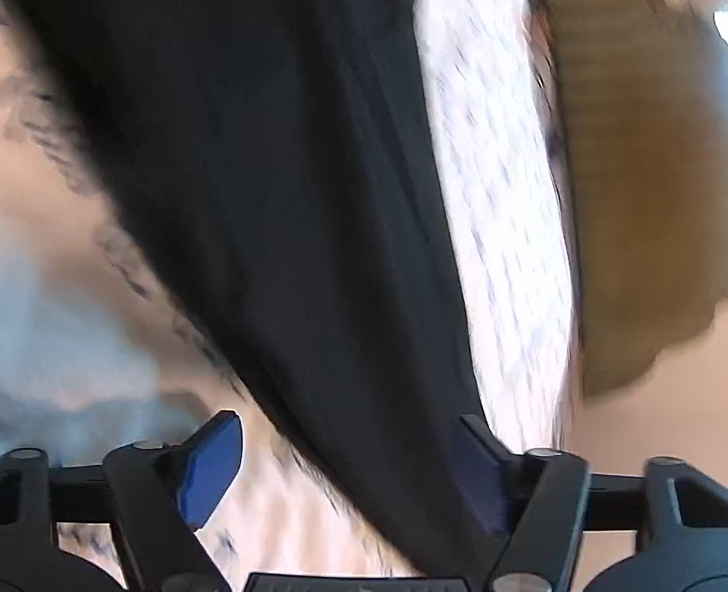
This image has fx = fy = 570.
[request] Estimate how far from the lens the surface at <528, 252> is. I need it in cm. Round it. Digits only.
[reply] 66
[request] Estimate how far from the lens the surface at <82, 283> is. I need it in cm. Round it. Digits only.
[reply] 12
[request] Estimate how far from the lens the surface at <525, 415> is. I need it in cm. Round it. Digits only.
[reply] 66
